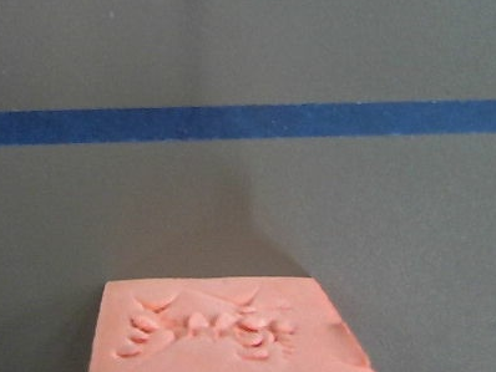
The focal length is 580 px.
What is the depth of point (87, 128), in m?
0.162
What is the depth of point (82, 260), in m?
0.167
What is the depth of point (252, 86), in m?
0.163
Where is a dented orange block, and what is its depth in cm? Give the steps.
Location: (224, 345)
Endpoints: (94, 345), (359, 345)
Apparent size = 359 - 94 = 265 px
Real size ≈ 6.1 cm
Depth = focal length × real size / apparent size = 580 × 6.1 / 265 = 13.4 cm
